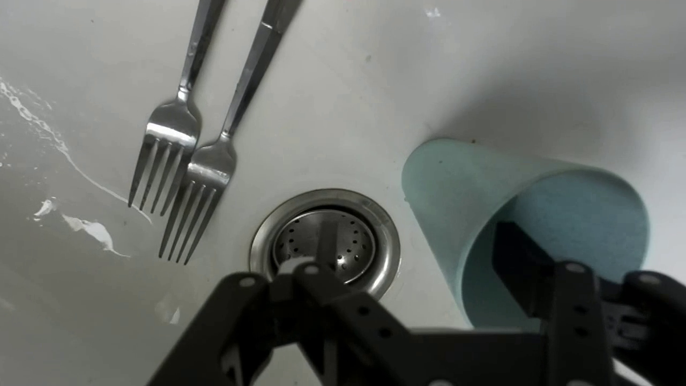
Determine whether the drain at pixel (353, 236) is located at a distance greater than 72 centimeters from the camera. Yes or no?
No.
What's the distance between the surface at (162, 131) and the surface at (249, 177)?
6.1 centimeters.
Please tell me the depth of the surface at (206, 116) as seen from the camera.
25.1 centimeters.
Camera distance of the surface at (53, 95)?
22.4 centimeters.
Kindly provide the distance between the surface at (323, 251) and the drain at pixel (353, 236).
16.4 centimeters.
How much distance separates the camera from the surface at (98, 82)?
22.8 centimeters.
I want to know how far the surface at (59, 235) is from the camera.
24.4 centimeters.
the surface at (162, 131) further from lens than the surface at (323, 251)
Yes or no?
Yes.
